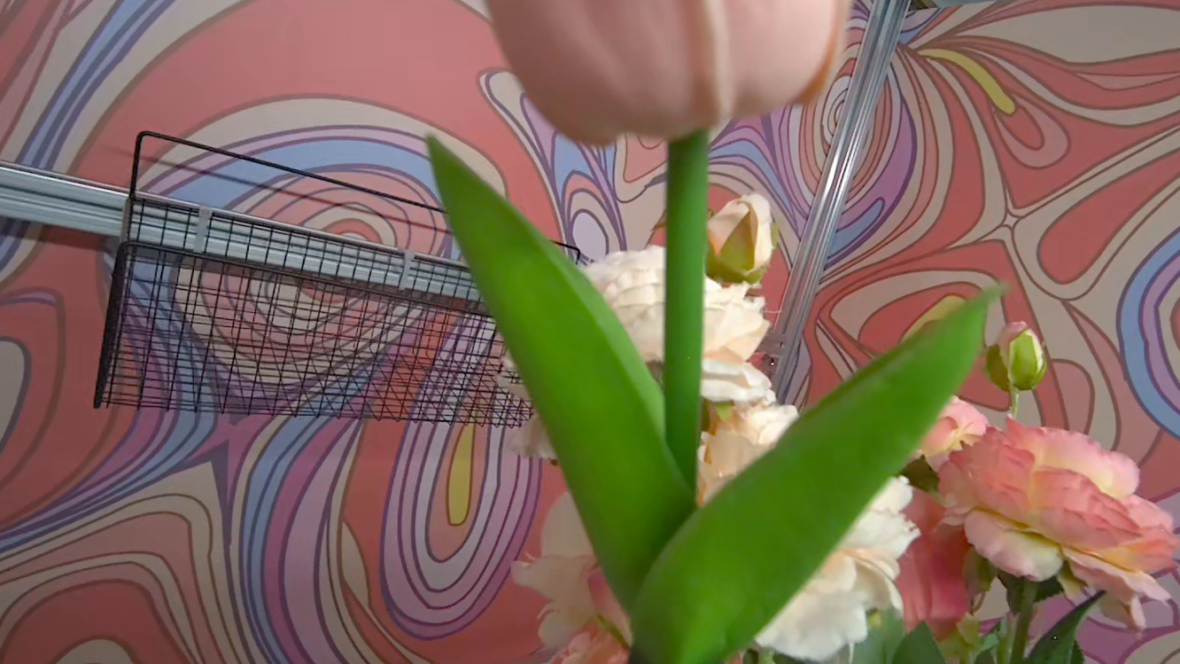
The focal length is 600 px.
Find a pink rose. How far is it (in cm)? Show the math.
Location: (1043, 500)
Edge pixels: (1035, 579), (1093, 442)
Apparent size = sqrt((1093 - 1035)^2 + (579 - 442)^2) = 149 px
Physical size ≈ 5.0 cm
Depth = focal length * physical size / apparent size = 600 * 5.0 / 149 = 20.1 cm
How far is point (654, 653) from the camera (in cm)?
8.6
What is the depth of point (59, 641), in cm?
48.9
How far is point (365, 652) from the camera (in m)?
0.660
